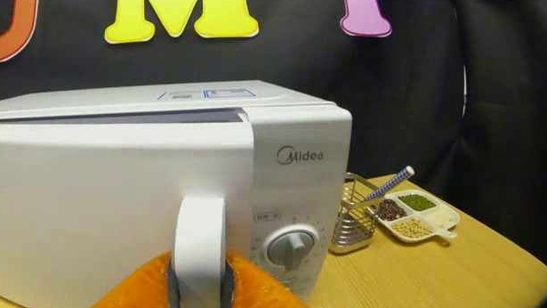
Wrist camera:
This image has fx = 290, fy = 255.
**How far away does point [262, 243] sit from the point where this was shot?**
About 7.8 inches.

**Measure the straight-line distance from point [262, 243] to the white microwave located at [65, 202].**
About 5.3 inches.

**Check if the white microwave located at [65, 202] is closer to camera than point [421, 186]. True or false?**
True.

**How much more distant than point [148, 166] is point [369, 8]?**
About 20.8 inches.

